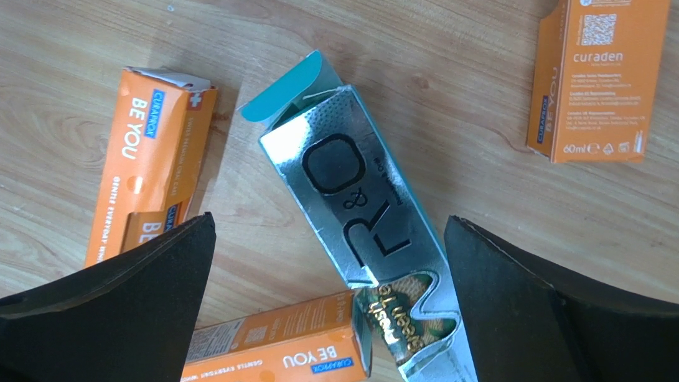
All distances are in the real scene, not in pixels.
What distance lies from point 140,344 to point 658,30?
0.21 metres

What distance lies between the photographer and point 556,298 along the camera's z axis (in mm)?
74

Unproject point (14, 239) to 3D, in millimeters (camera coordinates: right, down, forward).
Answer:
(-203, 31, 245)

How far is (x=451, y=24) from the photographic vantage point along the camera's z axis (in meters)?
0.19

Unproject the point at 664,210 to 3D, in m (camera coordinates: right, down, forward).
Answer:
(0.168, 0.010, 0.209)

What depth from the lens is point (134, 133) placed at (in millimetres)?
181

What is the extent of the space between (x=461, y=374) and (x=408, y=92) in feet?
0.46

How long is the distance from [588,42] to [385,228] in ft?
0.37

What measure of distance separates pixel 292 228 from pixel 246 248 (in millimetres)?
31

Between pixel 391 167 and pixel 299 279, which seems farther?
pixel 299 279

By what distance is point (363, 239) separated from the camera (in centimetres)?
18.2

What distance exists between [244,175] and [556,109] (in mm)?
156

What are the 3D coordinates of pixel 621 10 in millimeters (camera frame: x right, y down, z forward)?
(110, -70, 155)

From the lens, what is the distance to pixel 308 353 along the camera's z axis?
0.21 meters

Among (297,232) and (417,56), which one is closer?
(417,56)

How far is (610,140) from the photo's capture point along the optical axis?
0.17 meters

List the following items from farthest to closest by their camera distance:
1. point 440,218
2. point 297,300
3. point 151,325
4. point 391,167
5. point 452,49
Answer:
point 297,300 > point 440,218 > point 452,49 > point 391,167 > point 151,325

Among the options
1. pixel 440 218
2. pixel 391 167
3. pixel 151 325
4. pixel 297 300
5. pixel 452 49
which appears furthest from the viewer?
pixel 297 300

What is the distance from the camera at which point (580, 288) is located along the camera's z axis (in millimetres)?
78

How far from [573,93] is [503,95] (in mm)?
38

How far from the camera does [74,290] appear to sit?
0.08 meters

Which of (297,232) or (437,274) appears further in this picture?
(297,232)

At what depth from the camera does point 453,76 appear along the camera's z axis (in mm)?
199
